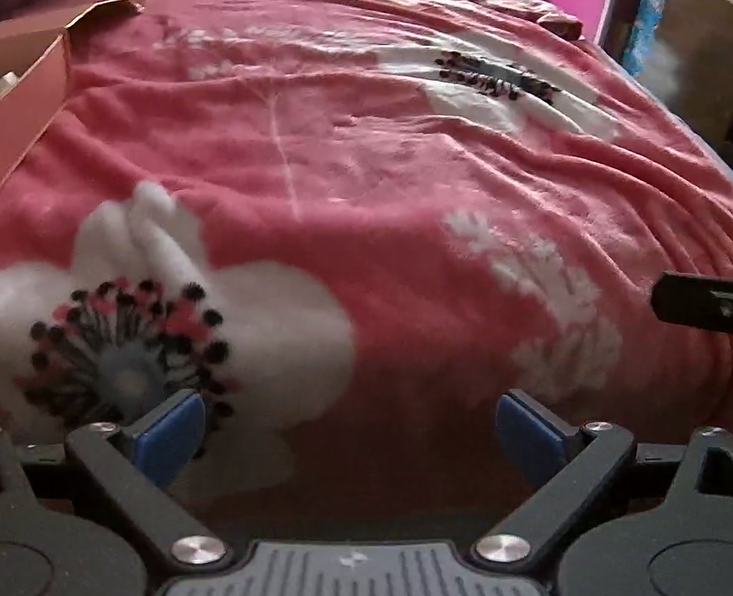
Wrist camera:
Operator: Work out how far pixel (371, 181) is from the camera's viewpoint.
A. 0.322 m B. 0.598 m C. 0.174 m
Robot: A
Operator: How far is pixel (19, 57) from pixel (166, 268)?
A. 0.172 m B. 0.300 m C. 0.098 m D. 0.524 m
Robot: B
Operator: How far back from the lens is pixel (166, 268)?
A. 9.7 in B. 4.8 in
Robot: A
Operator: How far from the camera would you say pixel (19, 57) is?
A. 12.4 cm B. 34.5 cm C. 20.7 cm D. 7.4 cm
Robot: B
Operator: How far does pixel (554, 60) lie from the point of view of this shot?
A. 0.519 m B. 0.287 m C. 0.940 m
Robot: A
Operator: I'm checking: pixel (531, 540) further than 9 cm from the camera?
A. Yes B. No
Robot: B
